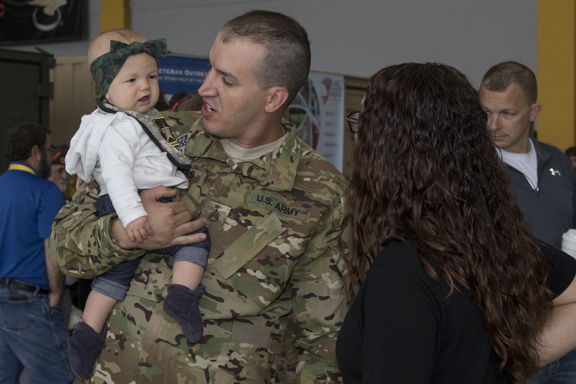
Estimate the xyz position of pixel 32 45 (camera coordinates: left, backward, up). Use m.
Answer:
(4.75, -11.15, 2.72)

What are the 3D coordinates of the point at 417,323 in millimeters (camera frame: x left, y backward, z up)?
(-256, -1188, -260)

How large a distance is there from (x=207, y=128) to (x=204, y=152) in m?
0.10

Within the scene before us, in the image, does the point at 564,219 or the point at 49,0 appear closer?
the point at 564,219

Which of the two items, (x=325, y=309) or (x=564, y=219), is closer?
(x=325, y=309)

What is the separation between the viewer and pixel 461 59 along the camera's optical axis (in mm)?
8336

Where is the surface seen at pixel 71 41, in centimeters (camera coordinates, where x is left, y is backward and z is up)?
(399, -1105, 277)

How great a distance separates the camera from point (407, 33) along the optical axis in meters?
8.72

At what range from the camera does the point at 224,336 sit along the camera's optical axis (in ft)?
5.95

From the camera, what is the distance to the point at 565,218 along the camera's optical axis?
3.13 metres

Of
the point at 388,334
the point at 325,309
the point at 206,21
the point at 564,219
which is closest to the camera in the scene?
the point at 388,334

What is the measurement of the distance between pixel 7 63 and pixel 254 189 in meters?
4.32

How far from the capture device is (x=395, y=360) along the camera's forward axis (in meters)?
1.19

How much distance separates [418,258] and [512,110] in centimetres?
234

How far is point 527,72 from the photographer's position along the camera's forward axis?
3414 millimetres

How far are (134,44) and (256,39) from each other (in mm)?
402

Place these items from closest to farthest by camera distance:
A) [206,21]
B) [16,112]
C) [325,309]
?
[325,309]
[16,112]
[206,21]

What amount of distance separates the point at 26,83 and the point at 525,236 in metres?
5.17

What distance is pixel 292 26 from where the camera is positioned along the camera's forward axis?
2057 mm

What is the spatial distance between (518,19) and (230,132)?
284 inches

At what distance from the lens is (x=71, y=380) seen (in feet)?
12.6

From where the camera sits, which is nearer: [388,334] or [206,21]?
[388,334]

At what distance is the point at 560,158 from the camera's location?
11.0 ft
